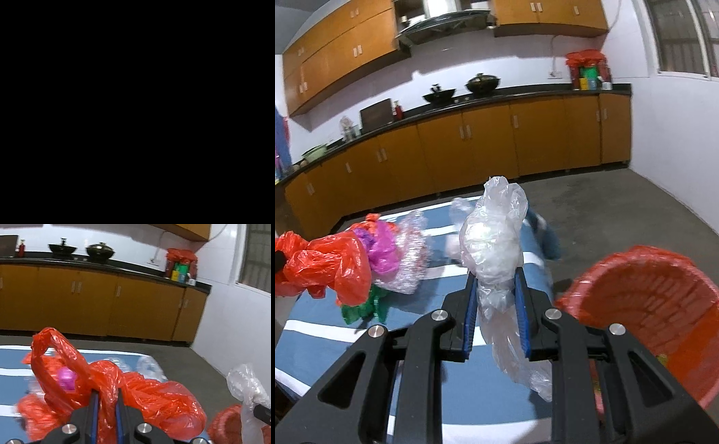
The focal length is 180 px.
Find the depth of pixel (215, 363).
Roughly 1.92 m.
Which has the larger depth value, pixel (220, 267) or pixel (1, 260)?
Pixel (220, 267) is deeper.
Depth-wise, pixel (144, 333) or pixel (100, 310): which comes first?
The closer one is pixel (100, 310).
